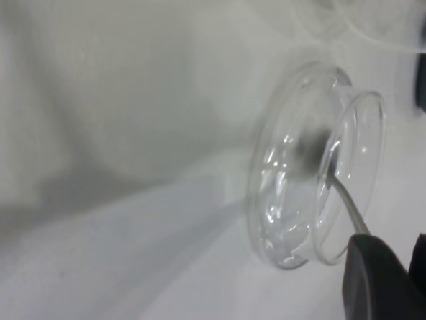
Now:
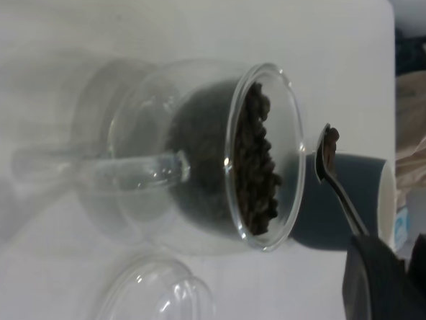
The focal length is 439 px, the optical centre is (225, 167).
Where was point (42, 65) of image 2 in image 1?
out of view
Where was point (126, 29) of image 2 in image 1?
out of view
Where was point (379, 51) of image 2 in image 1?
out of view
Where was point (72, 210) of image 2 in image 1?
out of view
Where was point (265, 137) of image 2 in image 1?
out of view
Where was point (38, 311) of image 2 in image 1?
[209, 90]
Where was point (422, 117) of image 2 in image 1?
out of view
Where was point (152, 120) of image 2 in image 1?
out of view
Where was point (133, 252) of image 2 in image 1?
[300, 55]
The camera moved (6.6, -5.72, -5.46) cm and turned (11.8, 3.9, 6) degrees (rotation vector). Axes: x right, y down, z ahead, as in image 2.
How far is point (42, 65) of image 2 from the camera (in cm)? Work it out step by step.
Same point in image 1: out of view, so can't triangulate
Depth by eye ≈ 19.2 cm
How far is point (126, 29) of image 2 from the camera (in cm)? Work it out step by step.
Same point in image 1: out of view, so can't triangulate
Depth by eye ≈ 23.6 cm
